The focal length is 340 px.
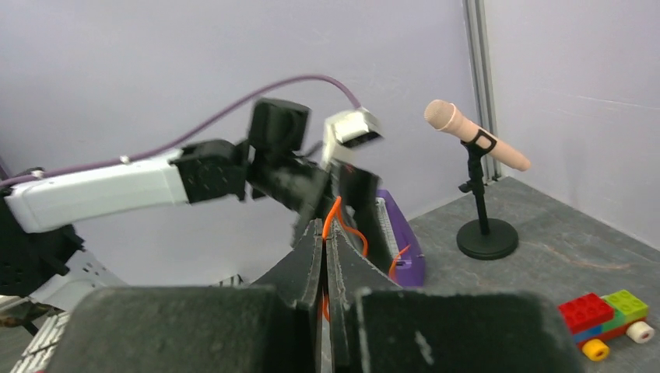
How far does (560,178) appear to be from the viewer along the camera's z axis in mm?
694

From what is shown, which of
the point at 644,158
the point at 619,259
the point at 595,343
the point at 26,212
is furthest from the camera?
the point at 619,259

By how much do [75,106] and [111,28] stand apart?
165mm

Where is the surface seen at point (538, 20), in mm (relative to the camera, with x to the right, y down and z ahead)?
(377, -300, 599)

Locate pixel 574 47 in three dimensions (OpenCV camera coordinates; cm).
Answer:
(41.0, -23.3, 55.4)

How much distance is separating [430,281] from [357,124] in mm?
412

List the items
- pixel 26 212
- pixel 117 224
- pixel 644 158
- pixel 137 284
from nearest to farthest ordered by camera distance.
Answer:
pixel 26 212 < pixel 644 158 < pixel 117 224 < pixel 137 284

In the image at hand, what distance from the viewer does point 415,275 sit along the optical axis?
614 millimetres

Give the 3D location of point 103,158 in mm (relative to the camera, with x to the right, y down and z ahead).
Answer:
(-458, -59, 680)

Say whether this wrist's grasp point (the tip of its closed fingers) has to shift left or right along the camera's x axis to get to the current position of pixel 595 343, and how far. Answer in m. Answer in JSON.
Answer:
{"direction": "right", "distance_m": 0.347}

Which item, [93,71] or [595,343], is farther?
[93,71]

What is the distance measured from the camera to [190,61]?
650 mm

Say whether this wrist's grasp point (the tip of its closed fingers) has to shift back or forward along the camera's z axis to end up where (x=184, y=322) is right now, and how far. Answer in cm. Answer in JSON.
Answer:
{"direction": "back", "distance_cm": 11.8}

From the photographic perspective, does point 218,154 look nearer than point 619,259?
Yes

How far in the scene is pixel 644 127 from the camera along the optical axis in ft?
1.635

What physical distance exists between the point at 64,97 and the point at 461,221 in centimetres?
84.5

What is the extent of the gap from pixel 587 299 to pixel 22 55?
0.970 metres

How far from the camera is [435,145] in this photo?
2.768 ft

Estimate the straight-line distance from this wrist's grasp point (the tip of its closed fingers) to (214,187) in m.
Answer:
0.265

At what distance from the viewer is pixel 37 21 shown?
0.574 metres

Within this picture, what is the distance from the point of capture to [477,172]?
61.0 cm

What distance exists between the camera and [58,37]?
58.8 centimetres

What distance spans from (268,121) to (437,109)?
295mm

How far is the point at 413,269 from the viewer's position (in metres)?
0.614

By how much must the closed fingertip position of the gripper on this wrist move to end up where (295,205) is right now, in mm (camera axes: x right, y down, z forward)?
(-35, 3, 227)

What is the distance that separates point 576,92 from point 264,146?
0.557 m

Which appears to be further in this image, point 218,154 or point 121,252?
point 121,252
